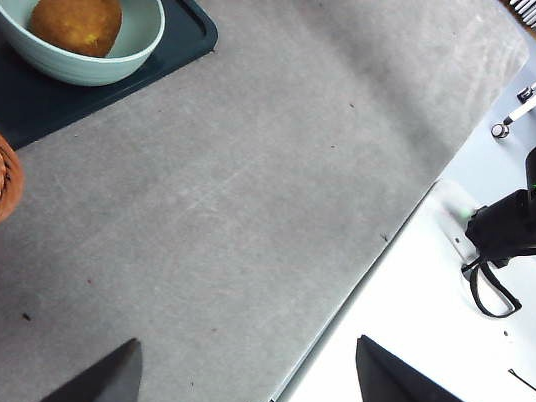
With depth held fixed, what translation aligns the gripper with the bowl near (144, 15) in m? Round it. Number only. Positive means right and down. Answer: (-0.08, -0.11)
How far in the gripper's pointing direction does the bowl lie beyond the fingertips in m? Round it. Number only. Answer: 0.29
